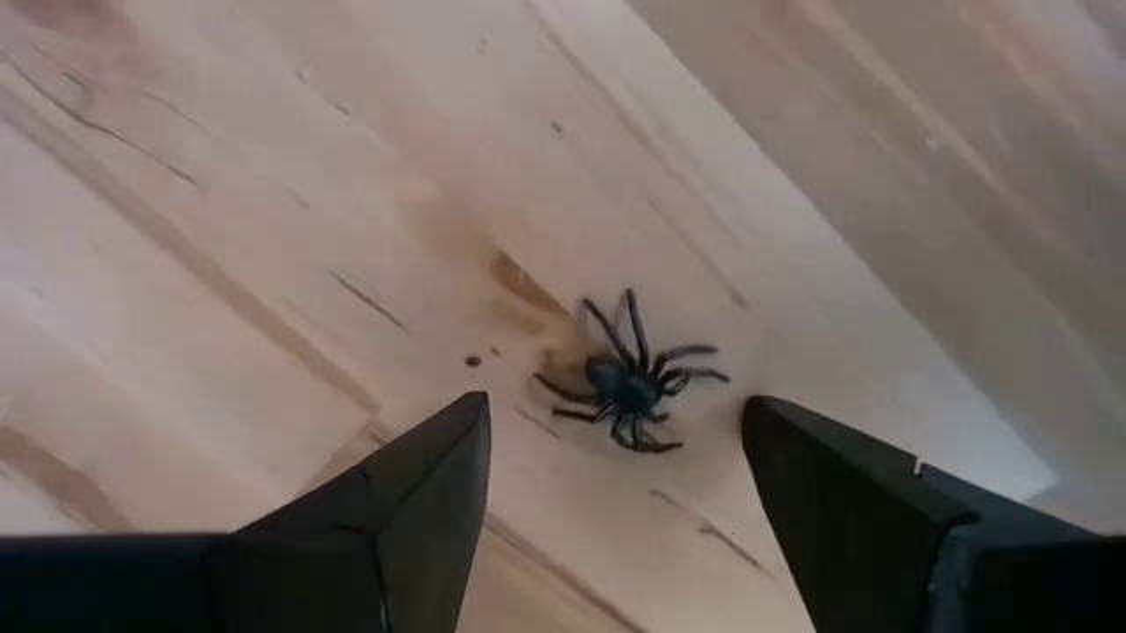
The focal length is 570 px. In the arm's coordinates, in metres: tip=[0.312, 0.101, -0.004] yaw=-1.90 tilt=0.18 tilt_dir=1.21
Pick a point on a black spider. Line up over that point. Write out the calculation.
Black spider: pixel (627, 382)
Spot straight below the gripper: (631, 403)
Offset right in the picture ~ 0.000 m
Offset up in the picture ~ 0.004 m
Picture right, in the arm's axes = (cos(yaw), sin(yaw)) = (cos(-1.90), sin(-1.90)) = (-0.323, -0.946)
Picture up, in the arm's axes = (-sin(yaw), cos(yaw)) = (0.946, -0.323)
Move = offset right * picture right + offset up * picture up = 0.000 * (-0.323, -0.946) + 0.004 * (0.946, -0.323) = (0.004, -0.001) m
New position = tip + move = (0.312, 0.101) + (0.004, -0.001) = (0.316, 0.100) m
Distance to move = sqrt(0.004**2 + (-0.001)**2) = 0.004 m
Lined up to begin with (within 0.02 m)? 0.004 < 0.02, so yes
